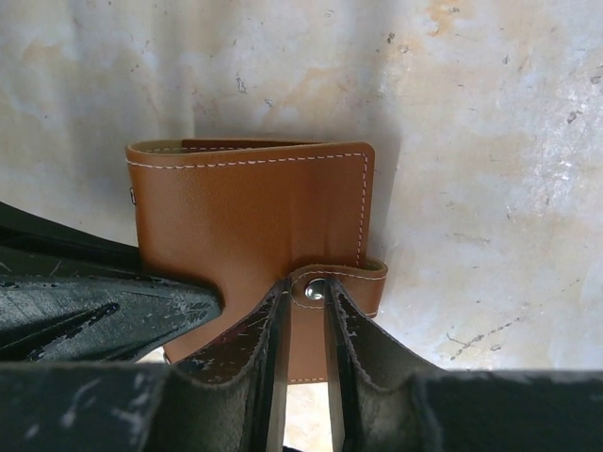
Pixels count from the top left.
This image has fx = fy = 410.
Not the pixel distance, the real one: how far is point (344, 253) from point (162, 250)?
2.4 inches
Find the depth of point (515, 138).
Depth: 5.0 inches.
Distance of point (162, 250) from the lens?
It's roughly 5.4 inches from the lens.
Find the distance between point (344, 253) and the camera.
Around 5.7 inches.
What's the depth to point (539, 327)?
It's roughly 5.8 inches from the lens.
